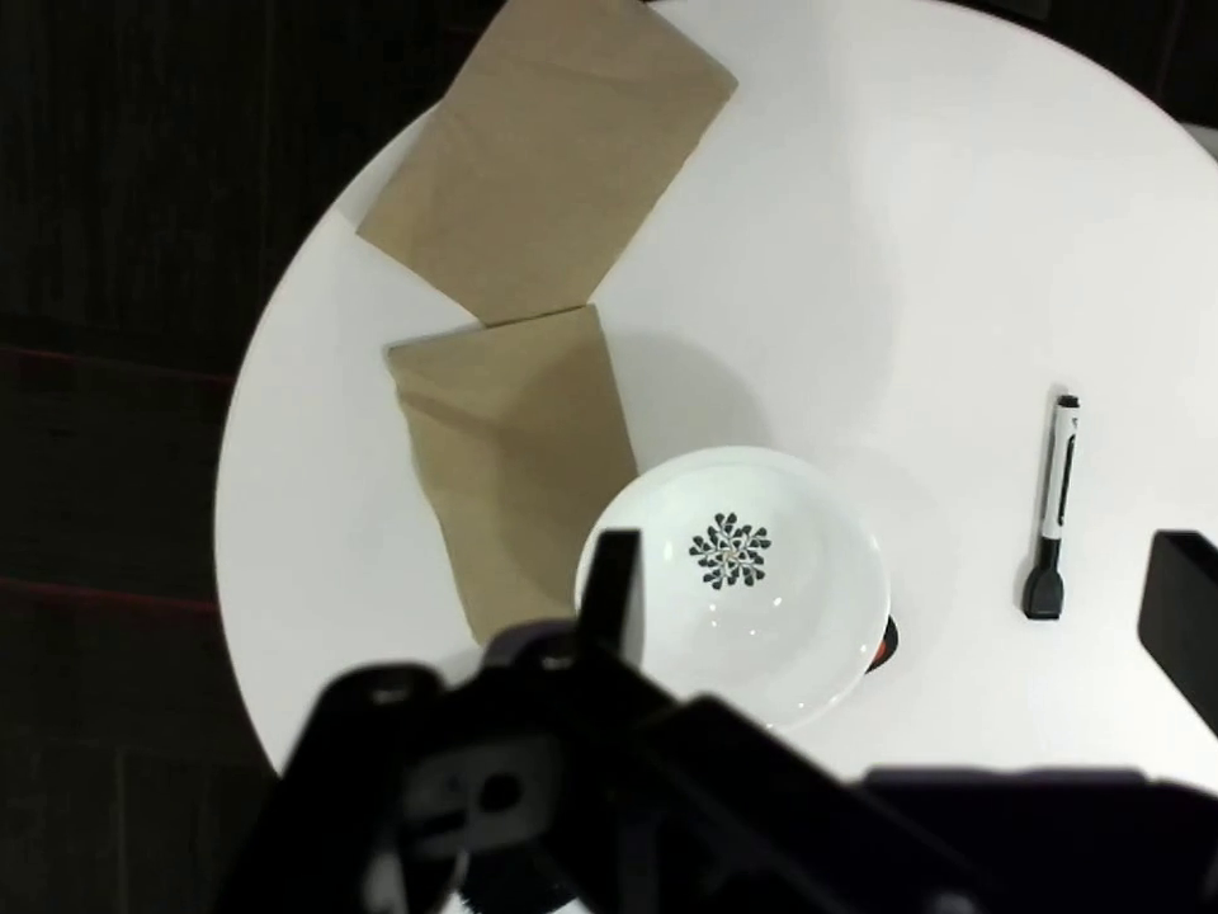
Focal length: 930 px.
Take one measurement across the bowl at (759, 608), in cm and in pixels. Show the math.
Actual size ~ 14.4 cm
Edge pixels: (614, 500), (872, 660)
Size in pixels = sqrt((872 - 614)**2 + (660 - 500)**2) = 304 px
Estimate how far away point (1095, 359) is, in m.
0.468
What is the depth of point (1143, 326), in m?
0.464
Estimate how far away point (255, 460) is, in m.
0.463
